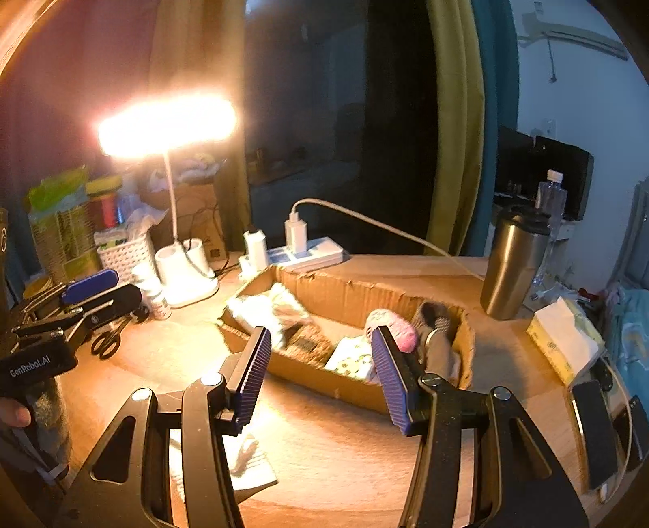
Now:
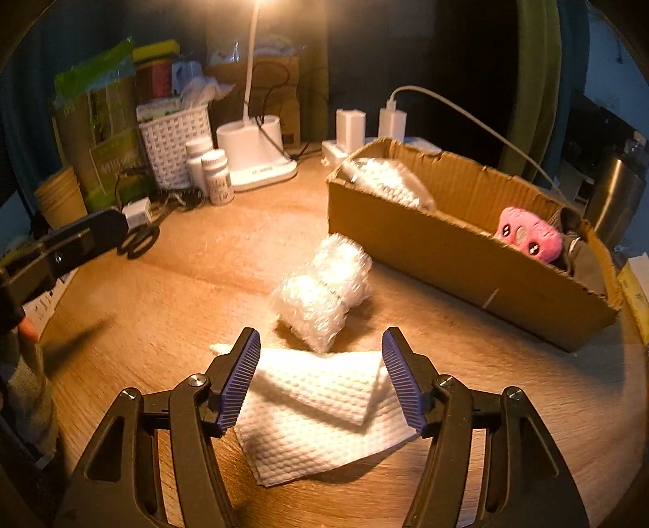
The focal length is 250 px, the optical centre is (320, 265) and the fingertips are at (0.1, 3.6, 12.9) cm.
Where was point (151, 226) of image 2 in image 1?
[114, 334]
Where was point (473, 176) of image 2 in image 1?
[341, 289]
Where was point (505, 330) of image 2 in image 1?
[359, 415]
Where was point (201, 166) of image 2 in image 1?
[144, 290]
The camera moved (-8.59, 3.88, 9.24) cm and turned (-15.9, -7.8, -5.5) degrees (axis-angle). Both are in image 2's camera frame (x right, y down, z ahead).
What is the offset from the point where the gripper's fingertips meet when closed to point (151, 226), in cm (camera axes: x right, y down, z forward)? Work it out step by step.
In image 1: (114, 334)
Lens distortion: too large to triangulate
Estimated depth: about 24.5 cm
Right of the camera: about -20.1 cm
Down from the camera: about -4.6 cm
From the fingertips = (right, down, depth) - fingertips = (-20.1, -4.6, 24.5) - (0.1, 3.6, 12.9) = (-20.2, -8.2, 11.6) cm
Between the fingers? no
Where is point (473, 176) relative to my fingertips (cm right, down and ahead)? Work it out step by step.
In image 1: (341, 289)
Lens distortion: too large to triangulate
Estimated depth: about 20.8 cm
Right of the camera: about 15.6 cm
Down from the camera: about -9.0 cm
From the fingertips = (right, down, depth) - fingertips = (15.6, -9.0, 20.8) - (0.1, 3.6, 12.9) = (15.5, -12.6, 7.9) cm
Between the fingers? no
